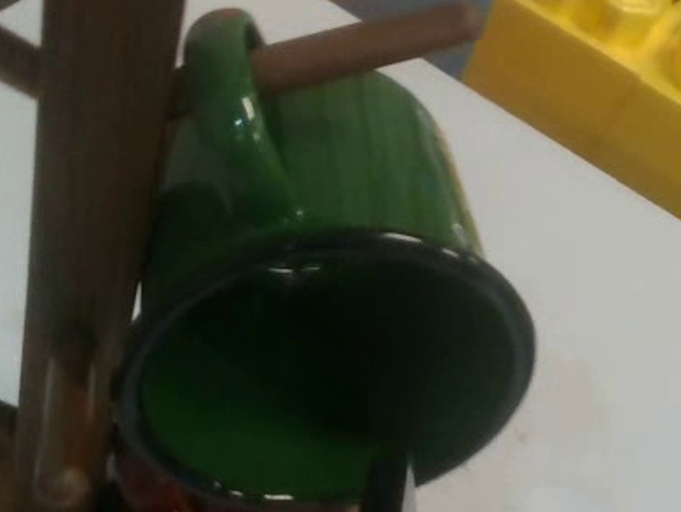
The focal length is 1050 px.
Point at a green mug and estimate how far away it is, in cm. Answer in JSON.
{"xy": [330, 318], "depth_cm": 27.8}
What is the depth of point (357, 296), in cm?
27.5
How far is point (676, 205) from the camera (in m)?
0.982
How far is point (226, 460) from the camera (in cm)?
24.4
